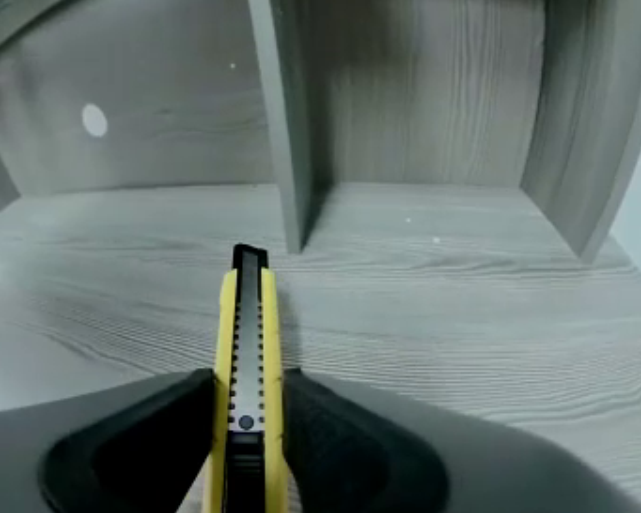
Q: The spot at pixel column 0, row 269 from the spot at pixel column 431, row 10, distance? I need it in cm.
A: 54.1
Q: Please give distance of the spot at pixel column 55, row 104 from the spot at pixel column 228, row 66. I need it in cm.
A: 28.7
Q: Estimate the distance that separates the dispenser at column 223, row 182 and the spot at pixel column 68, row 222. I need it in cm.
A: Dispenser not visible.
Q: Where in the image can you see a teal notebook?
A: No teal notebook in this image.
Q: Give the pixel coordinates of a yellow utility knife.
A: column 243, row 359
